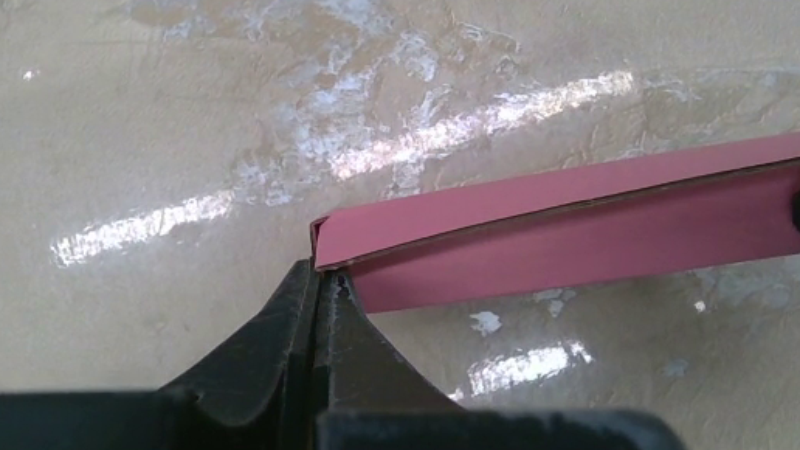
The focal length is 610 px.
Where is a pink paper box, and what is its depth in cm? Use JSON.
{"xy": [579, 224], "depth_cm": 14.3}
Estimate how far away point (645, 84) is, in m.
0.232
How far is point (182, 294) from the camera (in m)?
0.232
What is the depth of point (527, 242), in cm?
14.4
